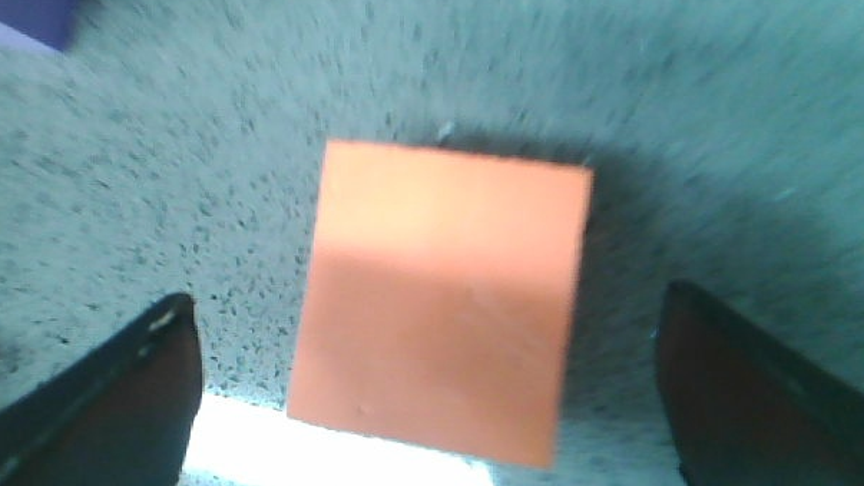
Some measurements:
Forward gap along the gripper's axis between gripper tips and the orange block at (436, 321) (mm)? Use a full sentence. The forward distance from the fingertips along the gripper's pointing direction to the orange block at (436, 321) is 32 millimeters.
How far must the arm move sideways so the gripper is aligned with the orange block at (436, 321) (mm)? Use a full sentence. I need to move sideways to line up with the orange block at (436, 321), and the move is 1 millimeter to the left.
